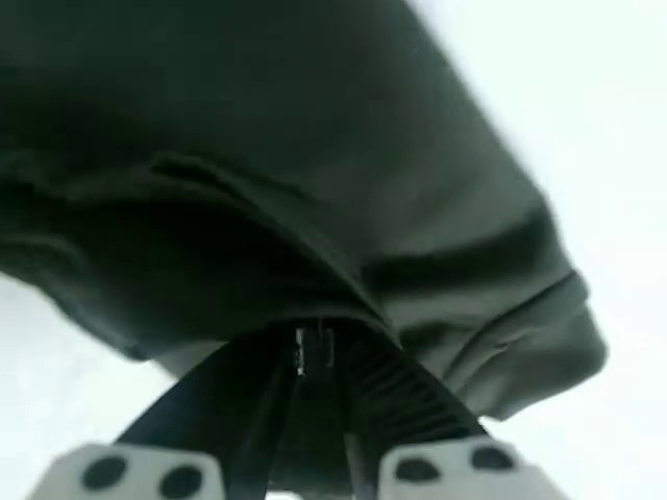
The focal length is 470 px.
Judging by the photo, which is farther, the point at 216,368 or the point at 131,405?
the point at 131,405

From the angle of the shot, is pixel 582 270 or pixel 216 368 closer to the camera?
pixel 216 368

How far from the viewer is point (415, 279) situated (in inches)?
5.70

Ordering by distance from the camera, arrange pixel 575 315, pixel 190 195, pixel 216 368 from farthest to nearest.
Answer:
pixel 575 315, pixel 190 195, pixel 216 368

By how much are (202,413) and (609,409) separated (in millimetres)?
176

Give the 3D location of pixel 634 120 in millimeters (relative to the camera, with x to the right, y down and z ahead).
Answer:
(97, -39, 150)

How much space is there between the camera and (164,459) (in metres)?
0.071

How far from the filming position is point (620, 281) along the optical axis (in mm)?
170

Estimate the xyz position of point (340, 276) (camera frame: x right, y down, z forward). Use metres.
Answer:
(0.004, 0.010, 0.136)

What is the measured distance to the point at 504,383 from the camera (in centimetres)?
16.4

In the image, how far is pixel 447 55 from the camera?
133 millimetres

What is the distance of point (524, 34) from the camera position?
0.136 metres

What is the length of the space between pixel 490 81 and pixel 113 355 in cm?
14.3

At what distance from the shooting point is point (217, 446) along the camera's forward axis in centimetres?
7.8

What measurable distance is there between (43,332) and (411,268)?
0.114 meters

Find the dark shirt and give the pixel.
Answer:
(262,156)

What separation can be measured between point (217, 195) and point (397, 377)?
6.7 cm

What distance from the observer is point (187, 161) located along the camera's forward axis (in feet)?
0.407
